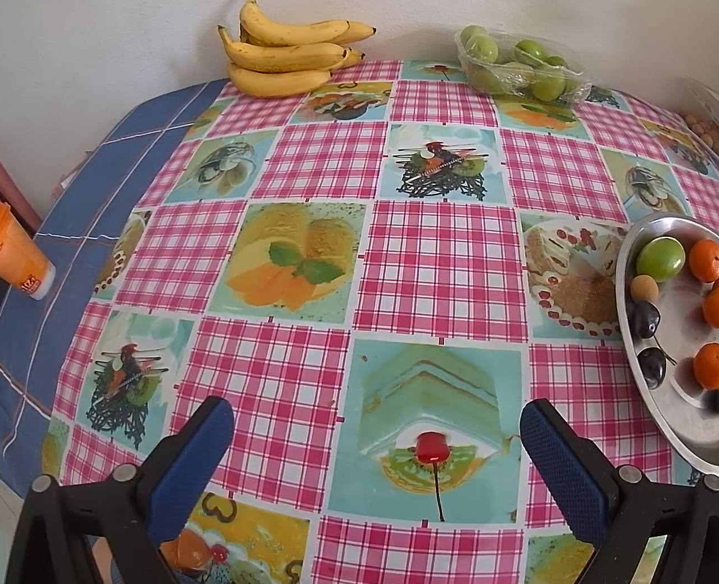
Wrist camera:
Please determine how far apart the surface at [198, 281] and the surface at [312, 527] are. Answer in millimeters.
approximately 217 mm

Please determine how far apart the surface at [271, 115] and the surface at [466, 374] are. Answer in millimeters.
approximately 390 mm

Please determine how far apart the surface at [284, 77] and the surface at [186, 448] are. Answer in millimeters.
approximately 479 mm

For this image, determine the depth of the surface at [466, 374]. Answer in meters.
approximately 0.213 m

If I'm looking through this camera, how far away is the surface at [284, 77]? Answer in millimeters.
approximately 409 mm

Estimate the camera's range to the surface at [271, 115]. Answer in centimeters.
approximately 40.3 cm

